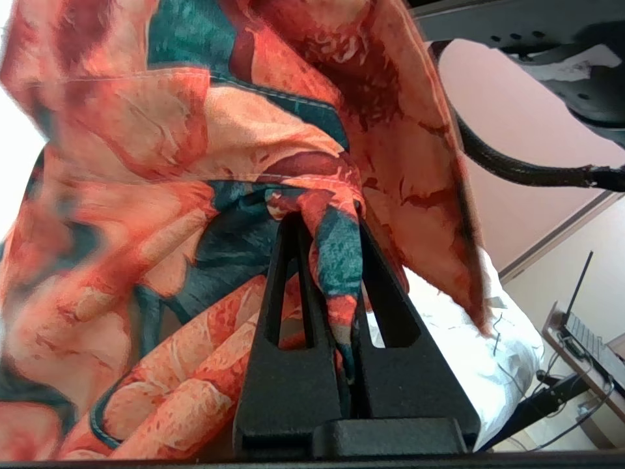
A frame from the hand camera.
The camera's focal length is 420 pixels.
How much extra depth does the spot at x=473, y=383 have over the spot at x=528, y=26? 91.5 cm
